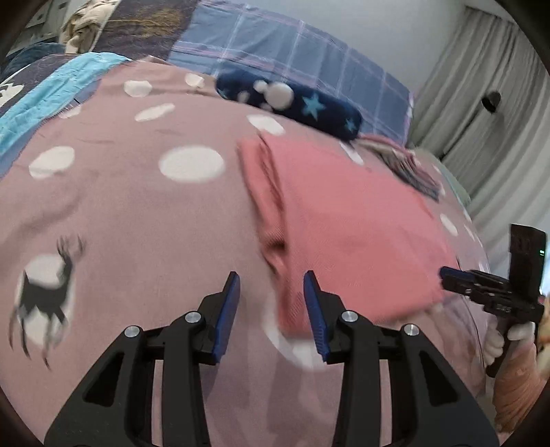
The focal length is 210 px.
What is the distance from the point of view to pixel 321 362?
4.47 inches

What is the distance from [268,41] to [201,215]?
1048 millimetres

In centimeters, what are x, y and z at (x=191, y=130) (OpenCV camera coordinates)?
(-11.0, -12.5, 24.8)

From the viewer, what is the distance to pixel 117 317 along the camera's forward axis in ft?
0.293

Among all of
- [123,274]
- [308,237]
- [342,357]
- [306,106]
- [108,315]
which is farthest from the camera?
[306,106]

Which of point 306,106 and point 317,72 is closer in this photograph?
point 306,106

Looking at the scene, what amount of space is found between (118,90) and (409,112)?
1613mm

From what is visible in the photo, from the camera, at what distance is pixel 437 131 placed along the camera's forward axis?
112.6 cm

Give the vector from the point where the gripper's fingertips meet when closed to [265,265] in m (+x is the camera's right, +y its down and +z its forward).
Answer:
(-0.006, -0.004, 0.020)

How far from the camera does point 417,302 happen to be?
17.8 cm

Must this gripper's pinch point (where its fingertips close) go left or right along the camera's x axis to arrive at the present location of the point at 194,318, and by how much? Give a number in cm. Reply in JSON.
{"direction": "left", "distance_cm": 3.3}

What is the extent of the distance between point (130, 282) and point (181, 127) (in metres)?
0.221

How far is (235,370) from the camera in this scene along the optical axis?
0.095 metres

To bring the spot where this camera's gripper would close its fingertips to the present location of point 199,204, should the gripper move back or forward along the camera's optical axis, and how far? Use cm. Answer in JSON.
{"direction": "forward", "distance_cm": 4.0}

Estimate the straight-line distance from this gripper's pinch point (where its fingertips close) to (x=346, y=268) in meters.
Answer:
0.078

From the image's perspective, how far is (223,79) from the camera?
0.401m

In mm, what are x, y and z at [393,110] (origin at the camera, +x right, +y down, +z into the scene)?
(778, -739, 1071)

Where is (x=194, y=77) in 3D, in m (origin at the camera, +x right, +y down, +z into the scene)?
(-0.237, -0.436, 0.485)

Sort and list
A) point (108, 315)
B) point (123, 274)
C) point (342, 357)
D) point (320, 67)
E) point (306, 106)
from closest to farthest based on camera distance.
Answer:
point (342, 357)
point (108, 315)
point (123, 274)
point (306, 106)
point (320, 67)

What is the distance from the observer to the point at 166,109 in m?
0.280

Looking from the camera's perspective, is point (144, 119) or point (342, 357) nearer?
point (342, 357)

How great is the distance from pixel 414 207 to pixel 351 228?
9.53 inches

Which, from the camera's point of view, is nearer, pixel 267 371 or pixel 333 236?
pixel 267 371

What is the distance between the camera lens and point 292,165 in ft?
0.833

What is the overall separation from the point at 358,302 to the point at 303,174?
159 millimetres

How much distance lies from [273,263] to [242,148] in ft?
0.486

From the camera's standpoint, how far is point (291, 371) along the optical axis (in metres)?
0.104
